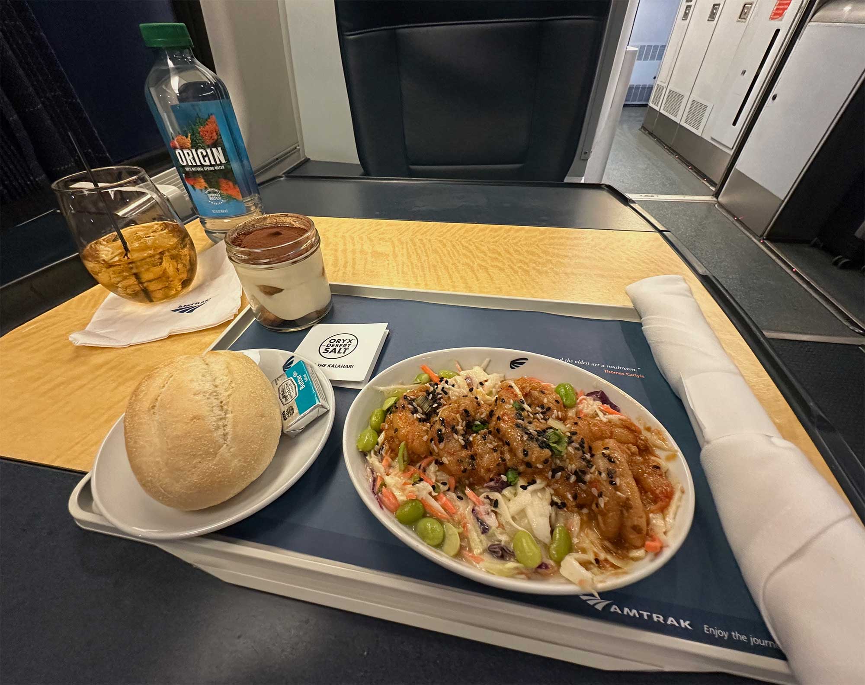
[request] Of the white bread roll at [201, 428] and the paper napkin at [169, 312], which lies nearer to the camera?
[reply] the white bread roll
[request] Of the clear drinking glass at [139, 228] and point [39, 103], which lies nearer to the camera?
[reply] the clear drinking glass at [139, 228]
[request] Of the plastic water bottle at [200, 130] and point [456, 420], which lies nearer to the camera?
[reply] point [456, 420]
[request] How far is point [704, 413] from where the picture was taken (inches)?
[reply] approximately 10.6 in
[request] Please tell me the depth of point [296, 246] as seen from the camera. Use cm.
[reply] approximately 32.3 cm
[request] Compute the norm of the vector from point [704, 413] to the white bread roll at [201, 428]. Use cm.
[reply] approximately 26.7 cm
